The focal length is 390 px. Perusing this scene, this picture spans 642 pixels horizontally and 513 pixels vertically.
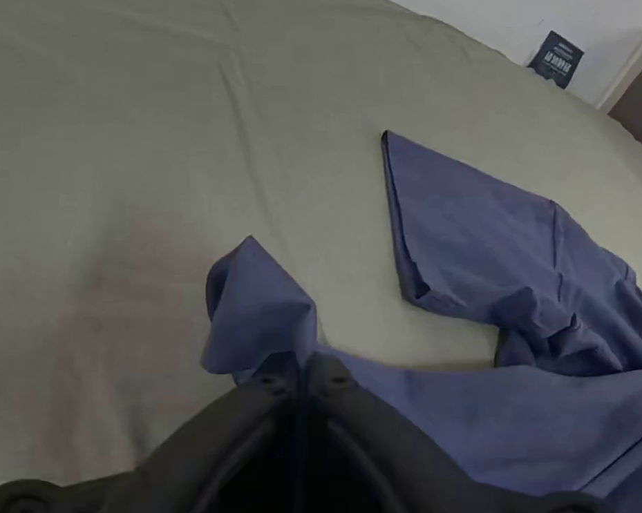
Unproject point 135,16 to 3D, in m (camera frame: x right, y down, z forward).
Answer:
(-0.185, -0.232, 0.308)

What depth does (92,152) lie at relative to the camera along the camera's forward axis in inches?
8.02

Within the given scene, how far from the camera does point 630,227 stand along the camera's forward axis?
489 millimetres

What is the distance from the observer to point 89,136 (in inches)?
8.22

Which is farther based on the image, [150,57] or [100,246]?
[150,57]

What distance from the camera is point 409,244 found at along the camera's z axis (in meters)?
0.26

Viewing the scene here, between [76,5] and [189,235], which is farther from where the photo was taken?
[76,5]

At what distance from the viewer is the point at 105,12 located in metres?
0.29

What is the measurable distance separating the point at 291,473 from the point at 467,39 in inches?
36.65

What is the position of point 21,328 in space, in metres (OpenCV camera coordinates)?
(-0.131, 0.037, 0.140)

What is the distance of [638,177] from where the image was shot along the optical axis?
68.0 centimetres

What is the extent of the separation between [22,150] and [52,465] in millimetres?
174

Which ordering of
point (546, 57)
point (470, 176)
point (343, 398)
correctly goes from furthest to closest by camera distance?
point (546, 57) → point (470, 176) → point (343, 398)

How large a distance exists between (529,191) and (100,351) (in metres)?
0.42

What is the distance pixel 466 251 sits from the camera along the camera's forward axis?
27.6 centimetres

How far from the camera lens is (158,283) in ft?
0.59

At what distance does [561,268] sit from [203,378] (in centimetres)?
30.7

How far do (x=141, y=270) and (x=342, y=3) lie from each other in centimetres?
59.2

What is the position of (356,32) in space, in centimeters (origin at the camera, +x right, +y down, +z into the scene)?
(5.2, -31.2, 48.6)

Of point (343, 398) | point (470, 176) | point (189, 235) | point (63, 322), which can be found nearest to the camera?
point (343, 398)

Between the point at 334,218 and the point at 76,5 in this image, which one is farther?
the point at 76,5

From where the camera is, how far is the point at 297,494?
8.7cm

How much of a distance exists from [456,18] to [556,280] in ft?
2.64
